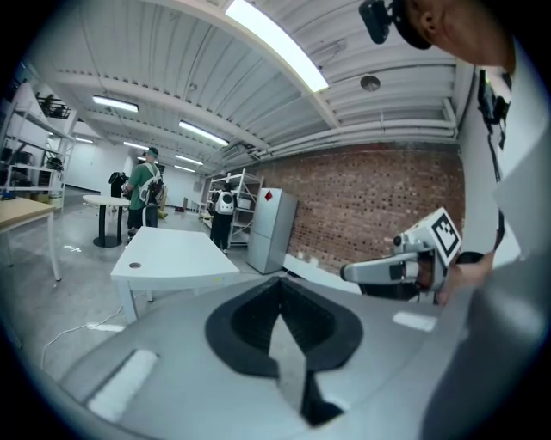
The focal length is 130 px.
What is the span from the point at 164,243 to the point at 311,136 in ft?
7.460

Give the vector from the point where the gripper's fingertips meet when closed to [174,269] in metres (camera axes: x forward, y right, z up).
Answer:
(0.355, -0.465, -0.193)

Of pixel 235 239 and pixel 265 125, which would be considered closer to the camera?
pixel 265 125

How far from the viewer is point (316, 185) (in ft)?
7.091

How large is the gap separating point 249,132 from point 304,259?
9.514 feet

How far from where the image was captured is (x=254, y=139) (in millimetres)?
2736

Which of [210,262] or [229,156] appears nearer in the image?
[210,262]

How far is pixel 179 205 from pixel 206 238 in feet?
17.640

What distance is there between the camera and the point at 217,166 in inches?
188.52

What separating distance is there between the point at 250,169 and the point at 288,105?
92.28 inches

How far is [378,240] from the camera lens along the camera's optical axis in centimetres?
139.0

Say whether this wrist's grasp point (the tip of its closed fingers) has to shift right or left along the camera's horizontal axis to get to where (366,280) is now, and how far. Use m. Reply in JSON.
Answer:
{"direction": "right", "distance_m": 0.107}

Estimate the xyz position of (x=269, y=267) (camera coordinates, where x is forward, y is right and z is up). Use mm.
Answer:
(2050, -131, -886)

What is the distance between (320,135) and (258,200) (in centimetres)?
148.0

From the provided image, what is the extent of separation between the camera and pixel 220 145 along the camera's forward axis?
11.372ft

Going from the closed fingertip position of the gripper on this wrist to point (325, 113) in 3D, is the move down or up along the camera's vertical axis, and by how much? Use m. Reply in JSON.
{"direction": "up", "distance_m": 1.479}

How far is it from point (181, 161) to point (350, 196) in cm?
601.6

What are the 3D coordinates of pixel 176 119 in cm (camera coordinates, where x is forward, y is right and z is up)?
(221.7, -237.9, 225.7)

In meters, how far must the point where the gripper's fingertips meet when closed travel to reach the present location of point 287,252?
2.347

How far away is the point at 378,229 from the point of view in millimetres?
1412

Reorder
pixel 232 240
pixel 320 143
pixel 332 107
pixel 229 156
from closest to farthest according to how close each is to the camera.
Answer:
pixel 332 107, pixel 320 143, pixel 232 240, pixel 229 156

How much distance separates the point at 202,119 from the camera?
6.671ft

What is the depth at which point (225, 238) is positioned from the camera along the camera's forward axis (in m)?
2.428

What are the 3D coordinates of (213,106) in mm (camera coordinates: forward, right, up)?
(1841, -1180, 2008)

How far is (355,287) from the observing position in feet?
4.780

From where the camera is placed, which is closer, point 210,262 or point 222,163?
point 210,262

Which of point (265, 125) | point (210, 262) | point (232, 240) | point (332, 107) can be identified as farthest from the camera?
point (232, 240)
